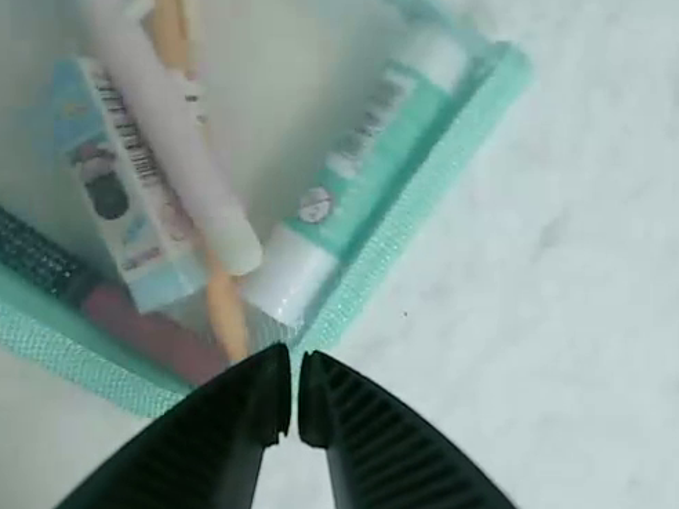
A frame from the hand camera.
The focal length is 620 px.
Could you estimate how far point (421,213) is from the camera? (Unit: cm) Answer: That's 16.3 centimetres.
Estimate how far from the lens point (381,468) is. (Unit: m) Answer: Roughly 0.098 metres from the viewpoint.
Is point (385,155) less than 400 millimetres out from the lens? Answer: yes
